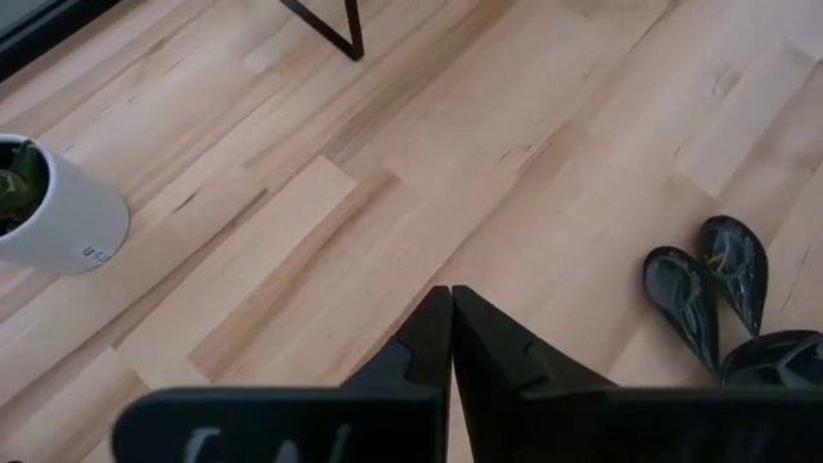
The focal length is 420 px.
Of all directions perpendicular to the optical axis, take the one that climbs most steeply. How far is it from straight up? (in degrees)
About 72 deg

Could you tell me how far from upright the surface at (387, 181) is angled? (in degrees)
About 90 deg

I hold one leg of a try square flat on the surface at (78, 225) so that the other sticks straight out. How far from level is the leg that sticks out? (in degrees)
About 1 deg

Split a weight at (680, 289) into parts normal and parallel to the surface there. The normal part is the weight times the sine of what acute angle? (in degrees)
About 76 deg

